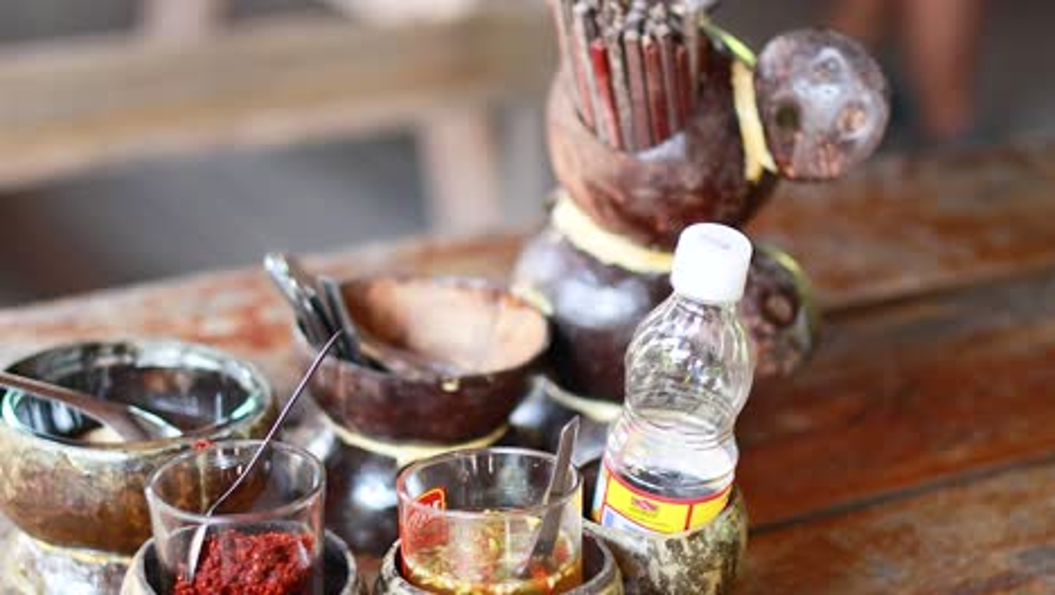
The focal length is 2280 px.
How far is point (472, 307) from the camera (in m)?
1.17
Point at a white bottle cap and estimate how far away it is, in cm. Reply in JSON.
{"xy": [711, 264], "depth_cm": 97.4}
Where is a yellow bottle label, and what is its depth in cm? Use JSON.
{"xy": [652, 508], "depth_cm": 100.6}
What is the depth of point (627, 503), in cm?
101.0
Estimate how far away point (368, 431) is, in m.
1.11
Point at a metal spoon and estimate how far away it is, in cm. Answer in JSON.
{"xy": [253, 460], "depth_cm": 99.4}
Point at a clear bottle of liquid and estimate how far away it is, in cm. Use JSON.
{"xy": [681, 395], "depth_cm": 105.2}
